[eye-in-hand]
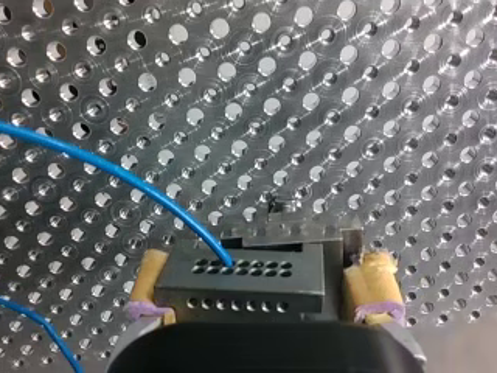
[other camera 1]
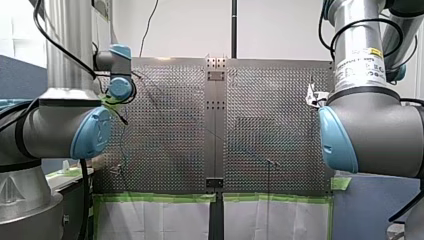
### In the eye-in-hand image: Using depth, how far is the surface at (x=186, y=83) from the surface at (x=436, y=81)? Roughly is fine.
Looks like 126 millimetres.

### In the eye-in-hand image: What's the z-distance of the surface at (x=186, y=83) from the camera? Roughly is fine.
Depth: 239 millimetres.

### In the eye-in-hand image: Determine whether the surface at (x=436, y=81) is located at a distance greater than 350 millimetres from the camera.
no

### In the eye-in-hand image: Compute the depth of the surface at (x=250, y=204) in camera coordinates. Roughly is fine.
Roughly 264 millimetres from the viewpoint.

